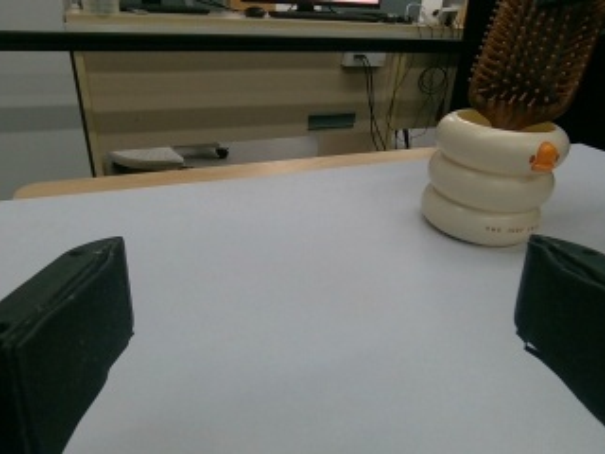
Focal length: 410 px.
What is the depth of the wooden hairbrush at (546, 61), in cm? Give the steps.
True span ≈ 8.0 cm
Edges: (485, 38), (581, 74)
Span in pixels = √((581 − 485)² + (74 − 38)²) = 103 px
Distance from the camera = focal length × true span ÷ span in pixels = 410 × 8.0 ÷ 103 = 31.8 cm
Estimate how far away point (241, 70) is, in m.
1.43
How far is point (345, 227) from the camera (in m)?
0.37
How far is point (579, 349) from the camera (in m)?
0.08
